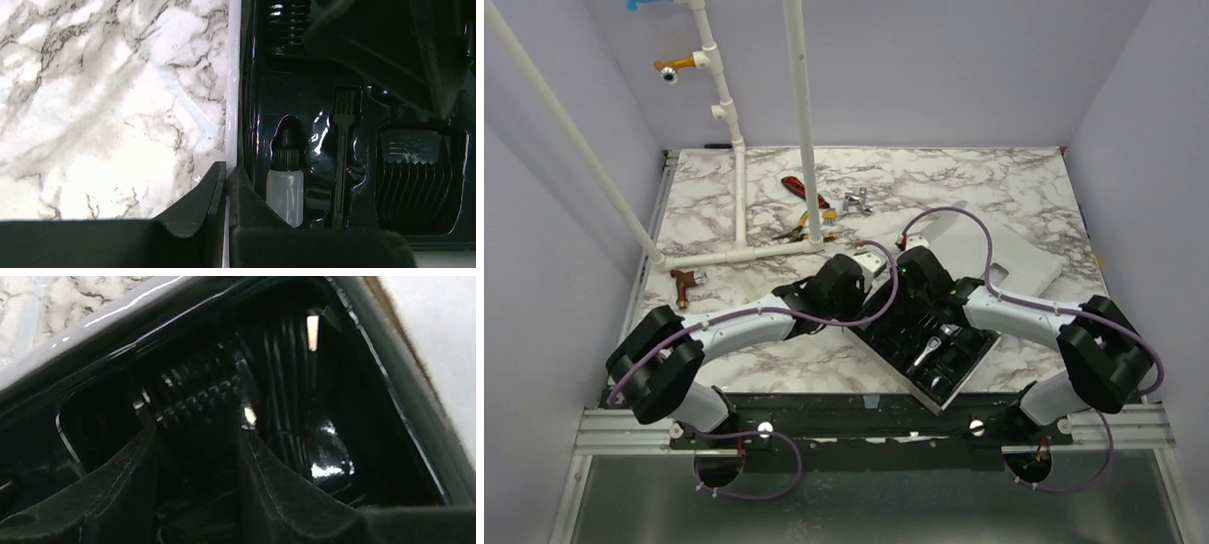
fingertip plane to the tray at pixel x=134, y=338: 3 centimetres.
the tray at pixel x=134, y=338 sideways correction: Left by 2 centimetres.
